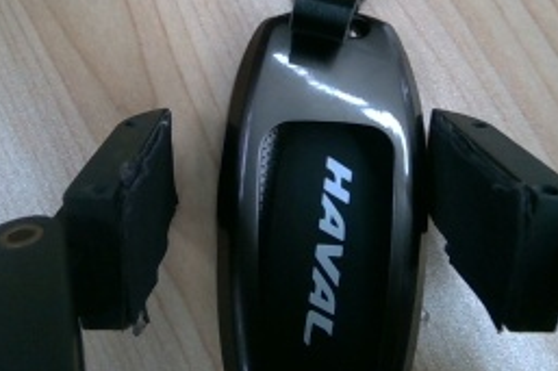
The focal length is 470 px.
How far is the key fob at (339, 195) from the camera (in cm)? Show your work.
Real span ≈ 3.4 cm
Edges: (220, 195), (420, 195)
Span in pixels = 420 - 220 = 200 px
Distance = focal length · real span / span in pixels = 470 · 3.4 / 200 = 8.0 cm
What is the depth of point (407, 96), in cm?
8.3
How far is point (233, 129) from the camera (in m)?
0.082
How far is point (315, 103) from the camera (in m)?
0.081
